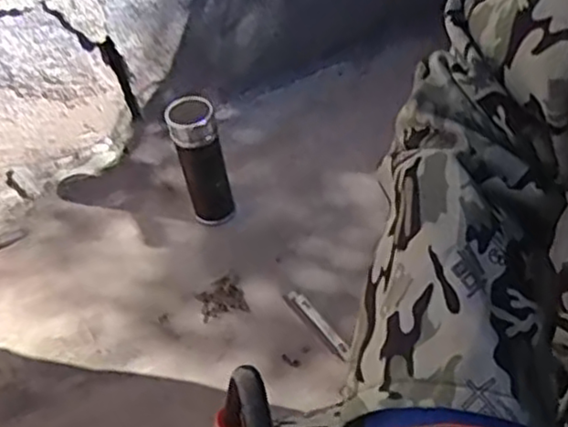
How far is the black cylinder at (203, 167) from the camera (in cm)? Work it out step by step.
Edges: (185, 96), (212, 224)
Actual size ≈ 21.4 cm
Size in the image = √((212 − 185)² + (224 − 96)²) = 131 px
Focal length ≈ 690 px
Depth = focal length × actual size / size in the image = 690 × 21.4 / 131 = 112.7 cm
